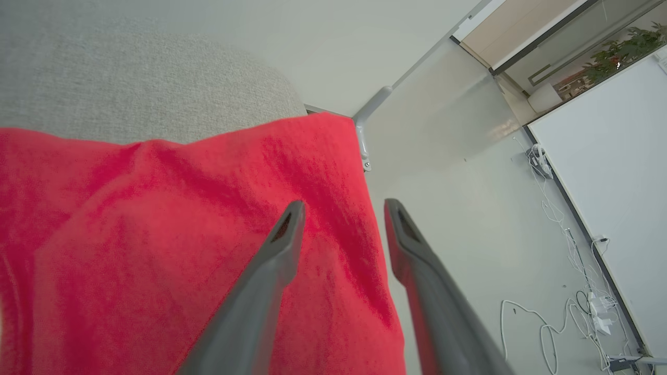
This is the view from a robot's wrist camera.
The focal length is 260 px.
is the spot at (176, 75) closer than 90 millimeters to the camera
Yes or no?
No.
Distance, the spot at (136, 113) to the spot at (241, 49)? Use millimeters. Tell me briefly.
The spot at (136, 113) and the spot at (241, 49) are 148 millimeters apart.
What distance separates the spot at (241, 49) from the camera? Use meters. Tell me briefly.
The z-distance from the camera to the spot at (241, 49) is 0.279 meters.
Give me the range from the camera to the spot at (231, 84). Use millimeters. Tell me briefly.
In camera coordinates, the spot at (231, 84) has a depth of 243 millimeters.
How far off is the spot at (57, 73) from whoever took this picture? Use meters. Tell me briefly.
Seen from the camera, the spot at (57, 73) lies at a depth of 0.157 meters.
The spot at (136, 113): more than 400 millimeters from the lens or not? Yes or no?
No.
